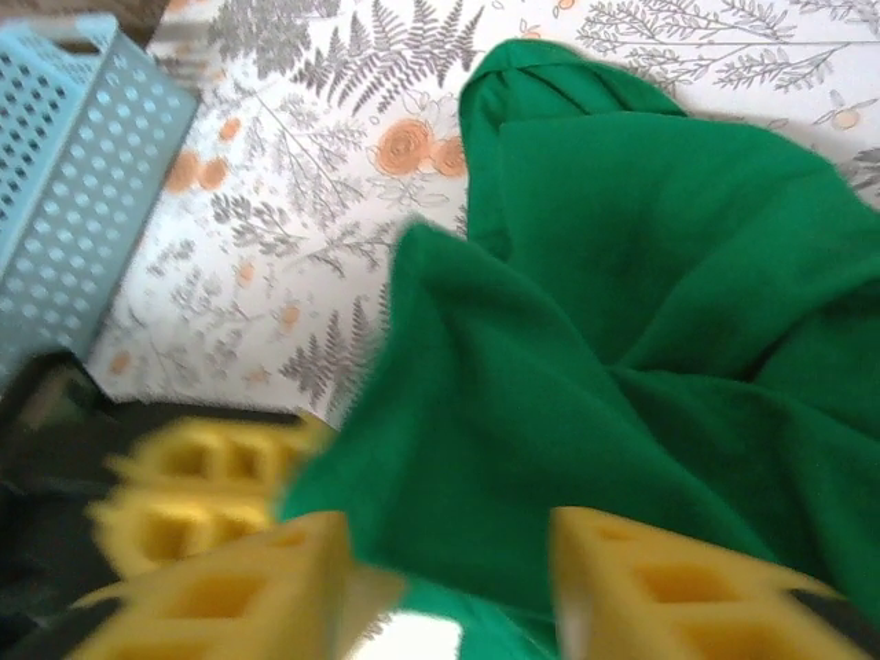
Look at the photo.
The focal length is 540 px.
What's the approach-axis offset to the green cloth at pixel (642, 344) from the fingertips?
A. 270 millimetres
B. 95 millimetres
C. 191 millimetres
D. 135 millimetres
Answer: B
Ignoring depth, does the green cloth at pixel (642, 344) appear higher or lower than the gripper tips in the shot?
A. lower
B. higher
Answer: B
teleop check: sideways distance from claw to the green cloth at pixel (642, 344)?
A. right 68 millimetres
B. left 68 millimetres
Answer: A
